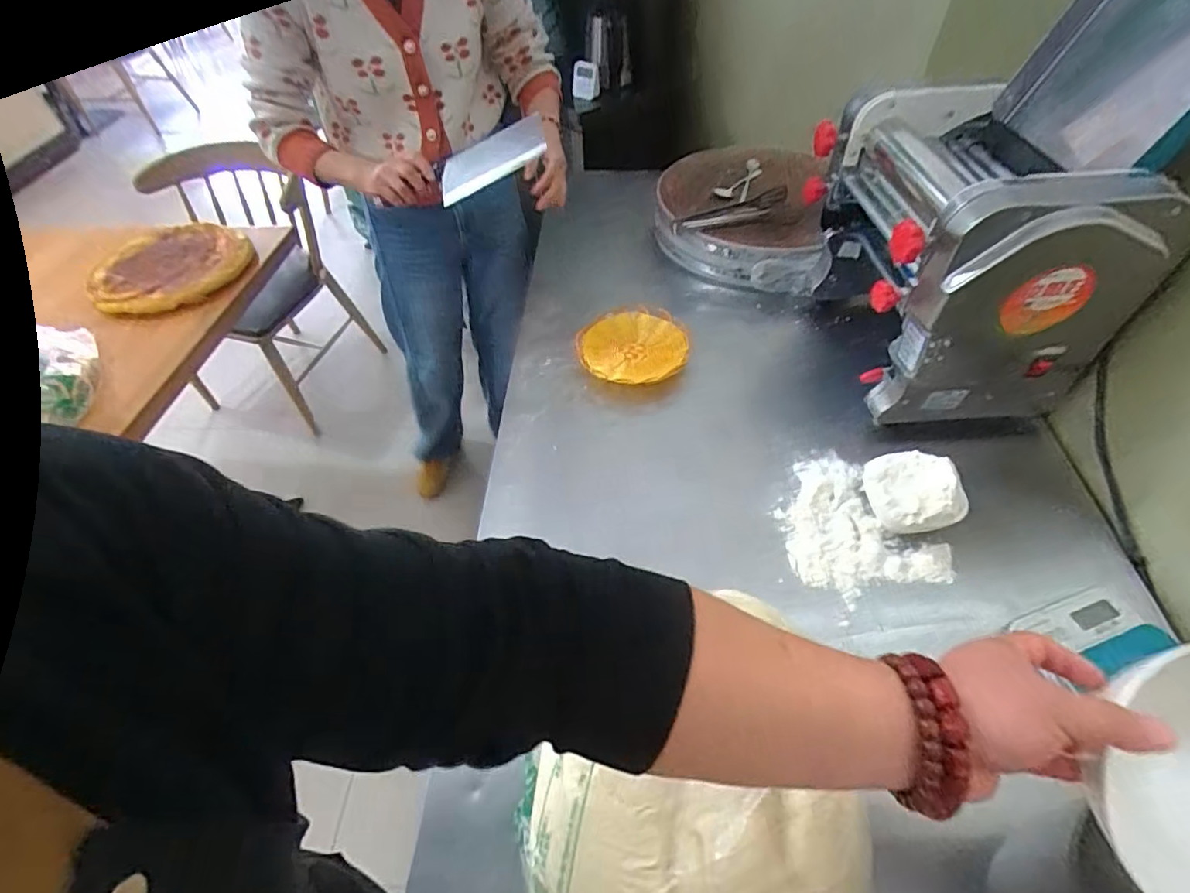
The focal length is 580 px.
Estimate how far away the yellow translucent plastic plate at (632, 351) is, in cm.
95.7
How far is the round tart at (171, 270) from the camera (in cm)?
114.1
